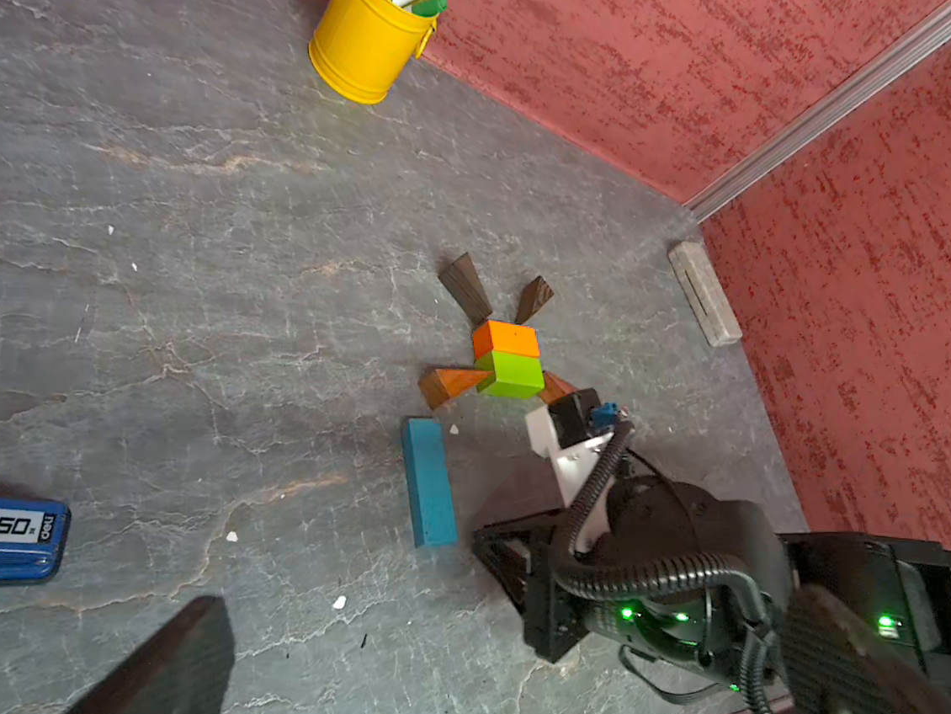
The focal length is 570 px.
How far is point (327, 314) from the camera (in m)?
0.465
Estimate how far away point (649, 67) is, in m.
0.835
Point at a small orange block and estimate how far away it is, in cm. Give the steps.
Location: (511, 338)
Edge pixels: (473, 342), (536, 337)
Apparent span = √((536 − 473)² + (342 − 337)²) = 63 px
True span ≈ 6.5 cm
Depth = focal length × true span / apparent span = 570 × 6.5 / 63 = 58.8 cm
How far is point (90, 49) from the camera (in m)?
0.439
